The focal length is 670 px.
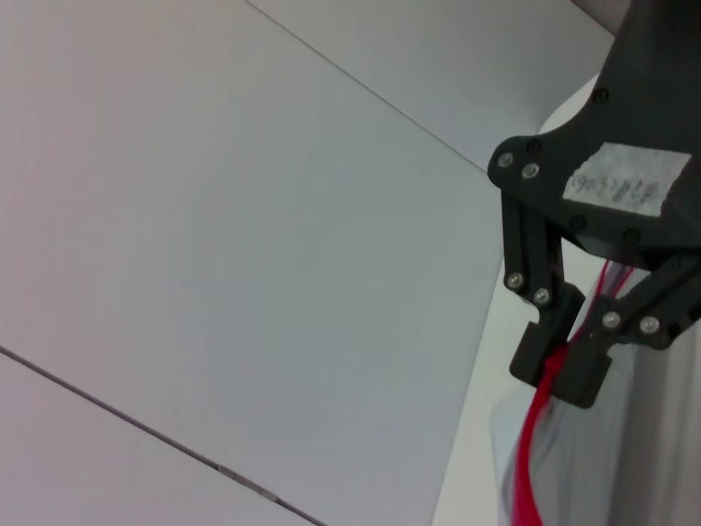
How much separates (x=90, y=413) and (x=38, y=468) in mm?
40

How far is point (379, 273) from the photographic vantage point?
0.553m

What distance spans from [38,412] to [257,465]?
13.4cm

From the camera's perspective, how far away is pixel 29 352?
0.398 meters

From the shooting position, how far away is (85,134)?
18.87 inches

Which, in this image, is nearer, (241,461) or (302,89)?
(241,461)

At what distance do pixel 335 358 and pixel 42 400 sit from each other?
19.9cm

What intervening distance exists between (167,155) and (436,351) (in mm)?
261

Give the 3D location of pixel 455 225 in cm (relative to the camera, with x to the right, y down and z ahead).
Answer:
(10.4, -3.8, 62.1)

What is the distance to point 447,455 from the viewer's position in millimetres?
501

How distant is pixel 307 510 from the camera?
16.86 inches

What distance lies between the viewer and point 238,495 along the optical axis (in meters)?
0.415

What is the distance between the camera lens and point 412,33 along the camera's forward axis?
726 millimetres

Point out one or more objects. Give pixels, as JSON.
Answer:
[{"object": "zipper", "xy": [523, 469]}]

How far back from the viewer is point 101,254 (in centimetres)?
44.5

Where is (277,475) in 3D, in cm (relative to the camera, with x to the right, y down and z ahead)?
(-4.2, 13.5, 43.2)
